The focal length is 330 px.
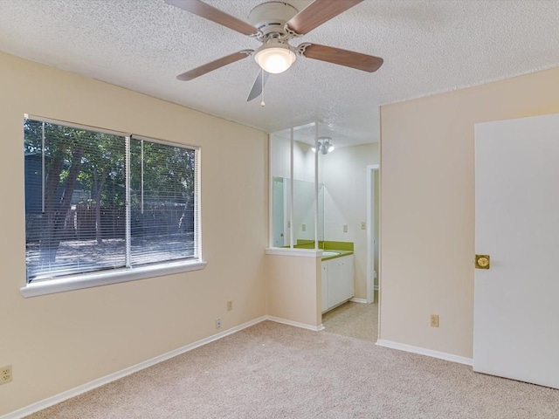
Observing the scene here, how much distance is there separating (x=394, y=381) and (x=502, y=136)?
6.78 ft

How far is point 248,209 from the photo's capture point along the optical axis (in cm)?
396

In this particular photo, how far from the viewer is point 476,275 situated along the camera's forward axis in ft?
8.77

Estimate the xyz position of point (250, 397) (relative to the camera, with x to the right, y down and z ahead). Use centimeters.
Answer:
(-21, 133, 236)

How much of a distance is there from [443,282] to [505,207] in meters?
0.82

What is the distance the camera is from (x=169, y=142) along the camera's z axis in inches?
124

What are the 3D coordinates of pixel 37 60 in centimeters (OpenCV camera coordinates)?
(-165, -101, 227)

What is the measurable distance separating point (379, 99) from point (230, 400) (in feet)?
9.20

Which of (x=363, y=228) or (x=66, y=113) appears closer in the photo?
(x=66, y=113)

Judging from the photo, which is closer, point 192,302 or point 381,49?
point 381,49

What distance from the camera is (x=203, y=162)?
3432 millimetres

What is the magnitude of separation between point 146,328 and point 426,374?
92.8 inches

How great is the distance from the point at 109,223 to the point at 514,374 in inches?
133

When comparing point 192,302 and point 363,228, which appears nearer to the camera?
point 192,302

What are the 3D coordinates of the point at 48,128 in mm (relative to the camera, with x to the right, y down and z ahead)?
(-1654, -578, 2385)

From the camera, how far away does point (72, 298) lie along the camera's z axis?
243 centimetres

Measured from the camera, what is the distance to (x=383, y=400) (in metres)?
2.30

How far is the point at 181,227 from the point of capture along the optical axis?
330 cm

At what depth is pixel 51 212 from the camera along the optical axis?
239 cm

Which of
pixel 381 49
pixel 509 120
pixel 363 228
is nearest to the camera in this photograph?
pixel 381 49

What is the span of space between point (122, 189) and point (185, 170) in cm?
67

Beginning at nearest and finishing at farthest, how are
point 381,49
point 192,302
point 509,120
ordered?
point 381,49
point 509,120
point 192,302

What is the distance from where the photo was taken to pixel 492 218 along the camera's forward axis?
262 cm
